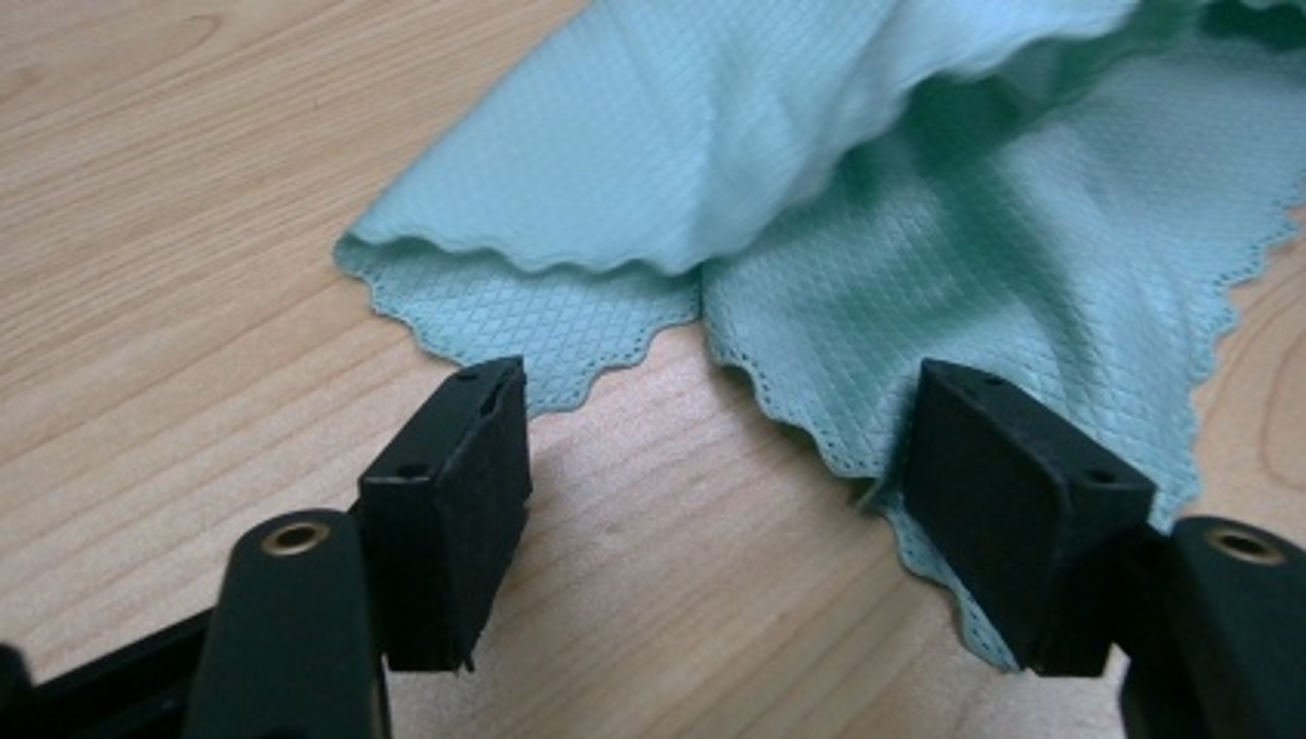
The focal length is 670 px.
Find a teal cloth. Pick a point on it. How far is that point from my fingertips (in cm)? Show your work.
Where the fingertips would meet: at (710, 414), depth ~ 11.4 cm
Teal cloth: at (977, 183), depth ~ 10.8 cm
Ahead = object depth - fingertip depth = 10.8 - 11.4 = -0.6 cm
Right of the fingertips ~ 4.3 cm
Down from the fingertips ~ -3.8 cm
Distance = sqrt(ahead**2 + right**2 + down**2) = sqrt((-0.6)**2 + 4.3**2 + (-3.8)**2) = 5.8 cm
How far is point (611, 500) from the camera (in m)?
0.106
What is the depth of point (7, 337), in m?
0.121
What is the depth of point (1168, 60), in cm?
14.5
